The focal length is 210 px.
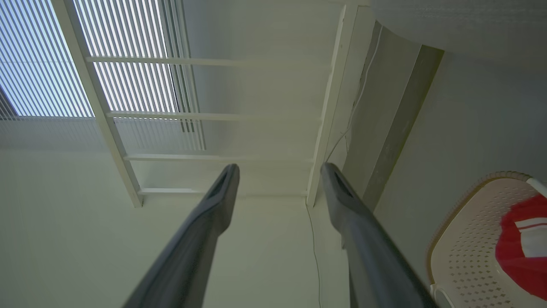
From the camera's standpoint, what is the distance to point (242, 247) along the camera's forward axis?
989 mm

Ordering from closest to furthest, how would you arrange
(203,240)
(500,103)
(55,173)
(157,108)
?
(203,240), (500,103), (157,108), (55,173)

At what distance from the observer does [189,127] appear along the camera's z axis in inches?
37.79

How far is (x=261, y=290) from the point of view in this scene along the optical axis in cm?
95.5

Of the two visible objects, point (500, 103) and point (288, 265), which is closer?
point (500, 103)

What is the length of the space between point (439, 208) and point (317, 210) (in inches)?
22.13

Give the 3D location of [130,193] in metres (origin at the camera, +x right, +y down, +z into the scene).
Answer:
(-0.662, 0.188, 0.958)

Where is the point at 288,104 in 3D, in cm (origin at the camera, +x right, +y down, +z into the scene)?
(7.4, -23.4, 99.9)

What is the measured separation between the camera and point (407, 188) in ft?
2.240

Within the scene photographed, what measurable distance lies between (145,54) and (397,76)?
82.2 centimetres

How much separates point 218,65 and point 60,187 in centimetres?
106.3

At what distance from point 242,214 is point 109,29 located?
34.69 inches

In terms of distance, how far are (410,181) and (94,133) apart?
1.439 metres

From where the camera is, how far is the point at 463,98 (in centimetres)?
48.5

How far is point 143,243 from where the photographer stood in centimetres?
95.8

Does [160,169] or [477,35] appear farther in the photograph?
[160,169]

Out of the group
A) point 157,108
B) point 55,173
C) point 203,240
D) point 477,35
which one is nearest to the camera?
point 203,240

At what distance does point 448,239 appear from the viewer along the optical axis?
1.296 feet

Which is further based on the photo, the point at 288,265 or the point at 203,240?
the point at 288,265

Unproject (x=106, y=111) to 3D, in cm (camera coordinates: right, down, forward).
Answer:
(-61.1, -15.3, 74.8)

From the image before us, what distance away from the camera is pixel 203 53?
2.792ft

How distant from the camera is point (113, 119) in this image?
0.779 metres

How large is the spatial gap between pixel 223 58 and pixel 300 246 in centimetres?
92.5
